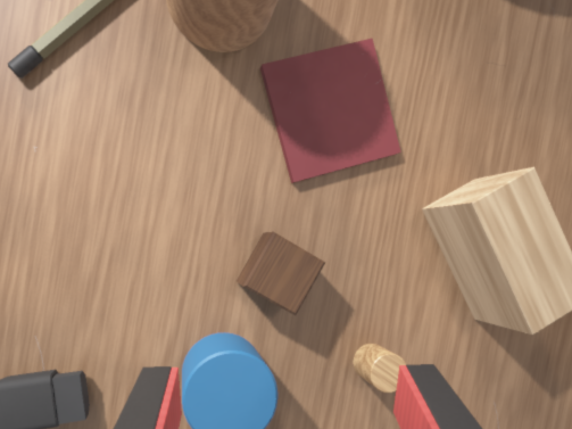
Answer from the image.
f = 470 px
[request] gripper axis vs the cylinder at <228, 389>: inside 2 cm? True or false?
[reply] false
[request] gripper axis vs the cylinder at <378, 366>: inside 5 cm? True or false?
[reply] false
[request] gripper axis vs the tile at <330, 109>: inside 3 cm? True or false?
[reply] false
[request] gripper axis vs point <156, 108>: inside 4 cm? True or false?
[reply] false
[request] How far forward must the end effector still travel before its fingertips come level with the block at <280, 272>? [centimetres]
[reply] Roughly 8.0 cm ahead of the tips.
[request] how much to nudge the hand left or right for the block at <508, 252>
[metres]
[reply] Should be 0.102 m to the right.
